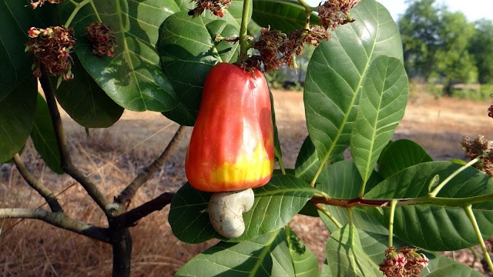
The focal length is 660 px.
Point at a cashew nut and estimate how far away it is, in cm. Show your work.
Position in the image: (229, 211)
Edge pixels: (219, 233), (240, 190)
Size in pixels = sqrt((240 - 219)^2 + (233 - 190)^2) = 48 px
True size ≈ 2.9 cm
Depth = focal length * true size / size in pixels = 660 * 2.9 / 48 = 39.9 cm
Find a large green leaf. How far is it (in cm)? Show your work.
Position in the image: (256, 219)
Edge pixels: (169, 222), (313, 195)
Size in pixels = sqrt((313 - 169)^2 + (222 - 195)^2) = 147 px
True size ≈ 9.7 cm
Depth = focal length * true size / size in pixels = 660 * 9.7 / 147 = 43.6 cm
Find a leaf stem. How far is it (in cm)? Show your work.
Position in the image: (479, 235)
Edge pixels: (467, 205), (492, 271)
Size in pixels = sqrt((492 - 467)^2 + (271 - 205)^2) = 71 px
True size ≈ 4.2 cm
Depth = focal length * true size / size in pixels = 660 * 4.2 / 71 = 39.0 cm
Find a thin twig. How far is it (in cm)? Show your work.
Position in the image: (65, 150)
Edge pixels: (39, 79), (105, 213)
Size in pixels = sqrt((105 - 39)^2 + (213 - 79)^2) = 149 px
True size ≈ 13.3 cm
Depth = focal length * true size / size in pixels = 660 * 13.3 / 149 = 58.9 cm
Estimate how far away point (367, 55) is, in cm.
47.4
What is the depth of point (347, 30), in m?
0.465
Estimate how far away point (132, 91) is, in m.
0.400
